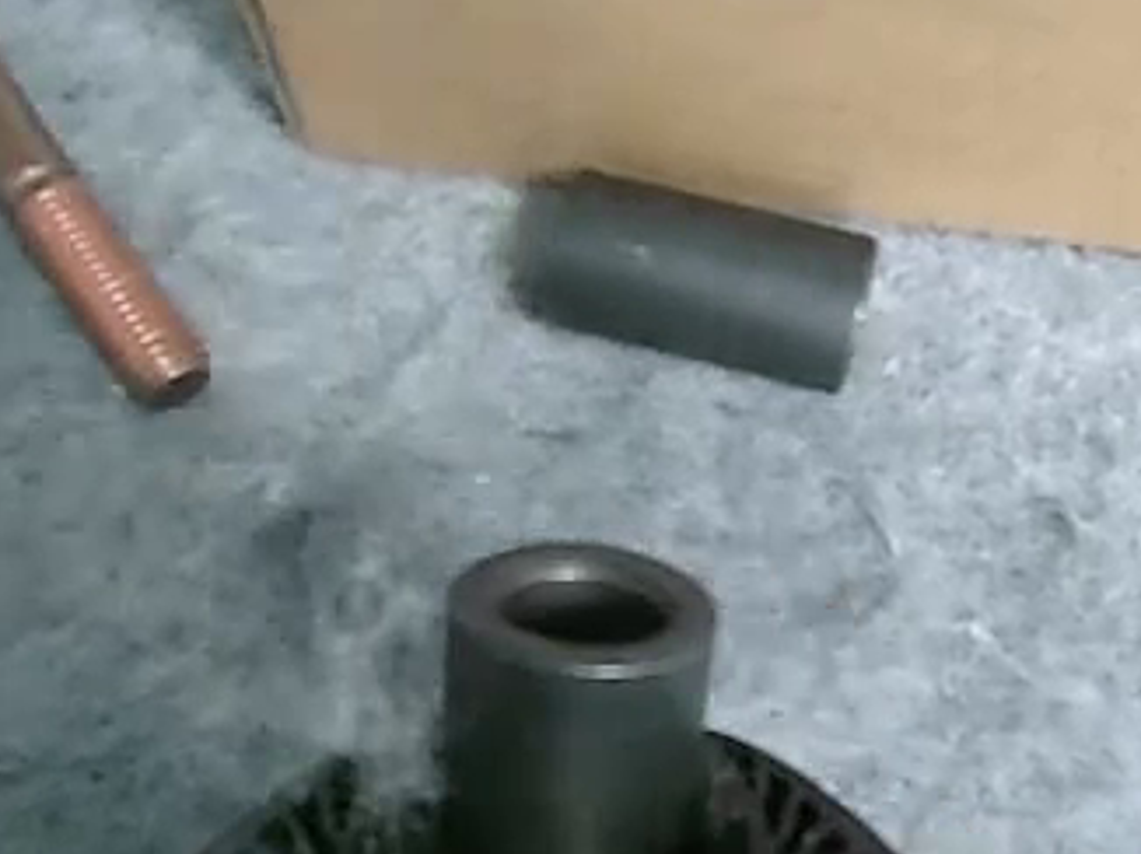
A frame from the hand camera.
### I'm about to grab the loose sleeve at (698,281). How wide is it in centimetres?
1.7 cm

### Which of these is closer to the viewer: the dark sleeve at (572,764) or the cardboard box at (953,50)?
the dark sleeve

